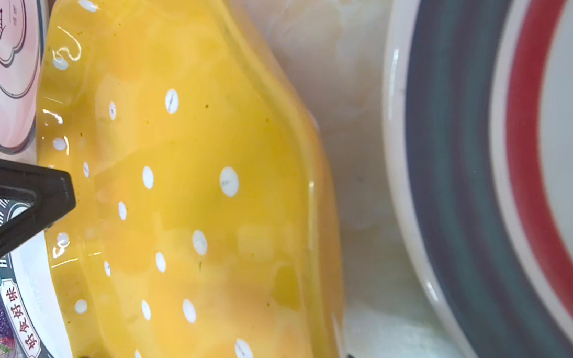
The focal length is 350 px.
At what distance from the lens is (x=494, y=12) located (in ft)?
0.263

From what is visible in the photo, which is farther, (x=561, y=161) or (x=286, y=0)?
(x=286, y=0)

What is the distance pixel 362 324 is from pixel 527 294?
0.049 m

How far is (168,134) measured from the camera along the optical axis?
0.137 meters

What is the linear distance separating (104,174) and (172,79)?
67 millimetres

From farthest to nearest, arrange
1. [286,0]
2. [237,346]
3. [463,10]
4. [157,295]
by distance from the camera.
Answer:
[157,295], [237,346], [286,0], [463,10]

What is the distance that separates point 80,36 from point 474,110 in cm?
14.7

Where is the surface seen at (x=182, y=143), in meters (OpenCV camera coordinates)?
(-0.042, -0.013, 0.134)

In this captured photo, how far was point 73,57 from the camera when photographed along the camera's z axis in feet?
0.477

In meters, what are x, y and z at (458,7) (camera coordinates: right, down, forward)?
(0.033, -0.033, 0.080)

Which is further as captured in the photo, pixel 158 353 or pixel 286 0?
pixel 158 353

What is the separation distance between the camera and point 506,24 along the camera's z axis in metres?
0.081

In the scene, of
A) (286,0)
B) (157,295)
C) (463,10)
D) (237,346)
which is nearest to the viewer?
(463,10)

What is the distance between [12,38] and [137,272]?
17.3 centimetres

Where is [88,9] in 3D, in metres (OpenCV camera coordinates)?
(-0.081, -0.065, 0.130)

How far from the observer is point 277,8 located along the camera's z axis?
0.113 metres

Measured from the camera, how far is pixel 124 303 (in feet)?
0.560

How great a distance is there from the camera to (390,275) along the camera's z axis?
116mm

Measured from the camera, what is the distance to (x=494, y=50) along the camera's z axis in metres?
0.082

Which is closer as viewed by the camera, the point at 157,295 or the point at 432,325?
the point at 432,325

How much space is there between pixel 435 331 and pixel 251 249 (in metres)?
0.059

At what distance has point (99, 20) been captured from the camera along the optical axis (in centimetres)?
13.3

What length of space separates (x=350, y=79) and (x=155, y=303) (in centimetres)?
12.7
